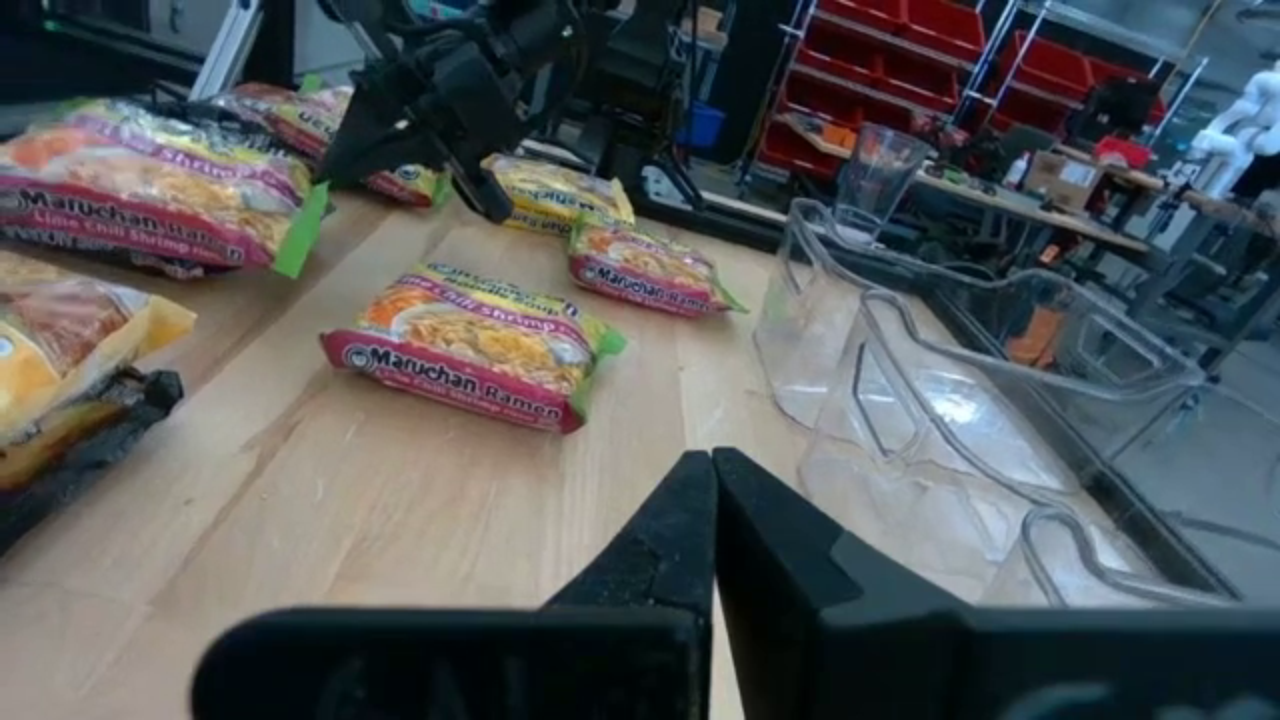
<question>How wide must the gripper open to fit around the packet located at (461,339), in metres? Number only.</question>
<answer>0.118</answer>
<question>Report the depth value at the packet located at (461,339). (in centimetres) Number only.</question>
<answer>32.2</answer>
